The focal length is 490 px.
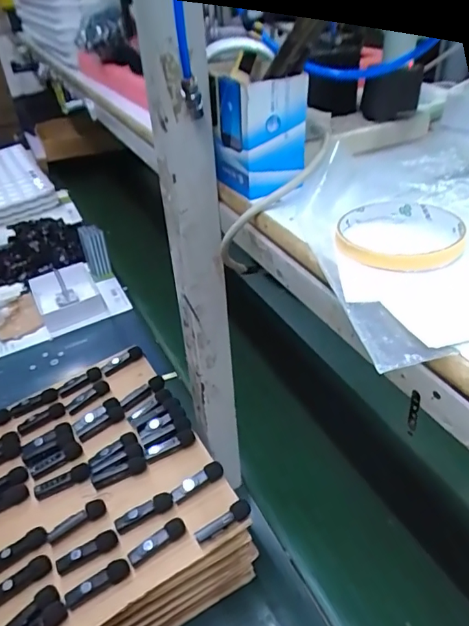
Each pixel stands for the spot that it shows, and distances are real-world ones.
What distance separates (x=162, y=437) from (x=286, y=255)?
34.4 centimetres

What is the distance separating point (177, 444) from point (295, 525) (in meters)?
0.216

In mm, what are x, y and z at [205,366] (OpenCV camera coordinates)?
(-32, 58, 533)

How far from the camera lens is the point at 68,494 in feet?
1.906

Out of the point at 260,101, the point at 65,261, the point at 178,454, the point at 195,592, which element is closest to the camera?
the point at 260,101

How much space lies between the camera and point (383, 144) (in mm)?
469

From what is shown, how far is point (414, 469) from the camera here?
0.658 m

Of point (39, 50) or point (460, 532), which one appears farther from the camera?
point (39, 50)

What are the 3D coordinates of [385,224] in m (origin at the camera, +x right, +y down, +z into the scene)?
(0.109, -0.063, 0.350)

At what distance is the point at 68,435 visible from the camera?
62.7cm

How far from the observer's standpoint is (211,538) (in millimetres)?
507

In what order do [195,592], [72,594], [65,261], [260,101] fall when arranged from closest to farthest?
[260,101], [72,594], [195,592], [65,261]

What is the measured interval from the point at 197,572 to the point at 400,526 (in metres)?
0.304

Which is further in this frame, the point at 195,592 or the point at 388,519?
the point at 388,519

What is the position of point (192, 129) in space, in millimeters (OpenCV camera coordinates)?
(-33, -145, 386)

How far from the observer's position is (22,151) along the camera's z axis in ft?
6.056

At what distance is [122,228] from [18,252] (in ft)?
0.969

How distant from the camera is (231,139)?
388 mm

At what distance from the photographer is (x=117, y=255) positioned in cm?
134.9

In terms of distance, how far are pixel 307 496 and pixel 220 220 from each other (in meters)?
0.421

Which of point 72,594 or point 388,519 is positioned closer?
point 72,594

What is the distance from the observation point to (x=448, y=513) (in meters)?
0.653

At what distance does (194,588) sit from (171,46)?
51.9 centimetres
